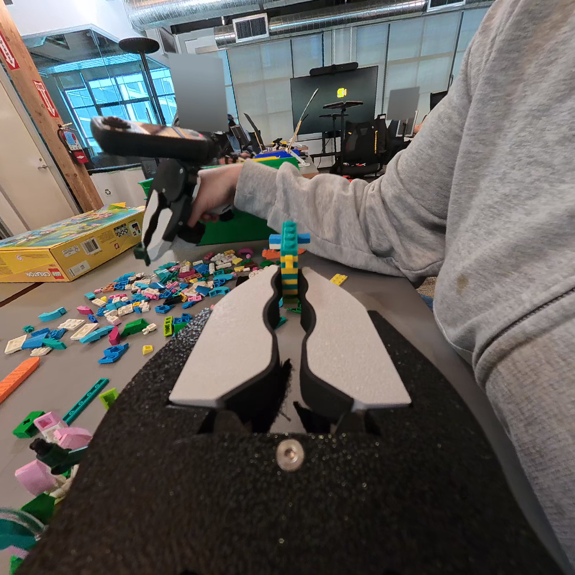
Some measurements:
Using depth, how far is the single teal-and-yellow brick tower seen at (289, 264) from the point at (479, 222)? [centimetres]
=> Around 14.7 cm, point to point.
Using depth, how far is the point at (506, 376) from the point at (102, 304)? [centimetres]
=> Around 41.5 cm, point to point.
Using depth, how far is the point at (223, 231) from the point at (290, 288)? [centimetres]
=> Around 38.7 cm, point to point.
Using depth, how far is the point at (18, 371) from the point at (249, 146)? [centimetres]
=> Around 305.5 cm, point to point.
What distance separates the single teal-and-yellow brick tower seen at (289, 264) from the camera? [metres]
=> The camera is 0.118 m from the single teal-and-yellow brick tower seen at (289, 264).
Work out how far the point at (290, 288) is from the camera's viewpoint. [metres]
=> About 0.123 m from the camera.
